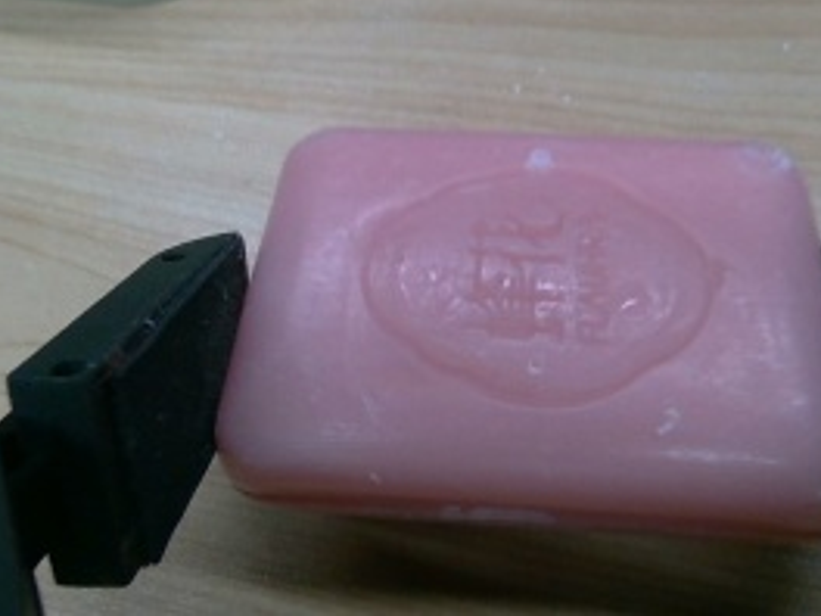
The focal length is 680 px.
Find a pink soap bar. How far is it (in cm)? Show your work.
Pixel: (536, 328)
Endpoints: (535, 521), (550, 139)
Span in the image = √((550 − 535)² + (521 − 139)²) = 382 px
Actual span ≈ 4.7 cm
Depth = focal length × actual span ÷ span in the image = 680 × 4.7 ÷ 382 = 8.4 cm
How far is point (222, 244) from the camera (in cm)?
8.6
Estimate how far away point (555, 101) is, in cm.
13.7
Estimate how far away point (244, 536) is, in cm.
9.9
